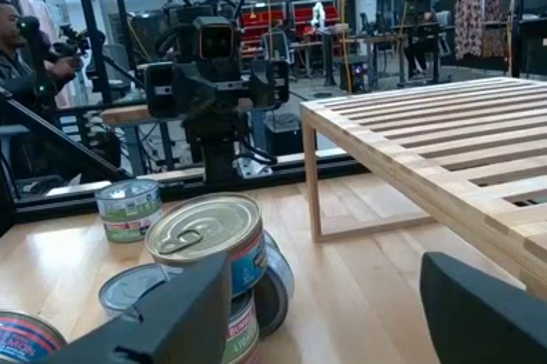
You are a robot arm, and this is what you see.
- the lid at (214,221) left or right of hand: left
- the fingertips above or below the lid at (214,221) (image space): below
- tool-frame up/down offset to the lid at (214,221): down by 0.07 meters
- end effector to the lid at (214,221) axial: 0.21 meters
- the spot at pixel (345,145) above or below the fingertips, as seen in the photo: above
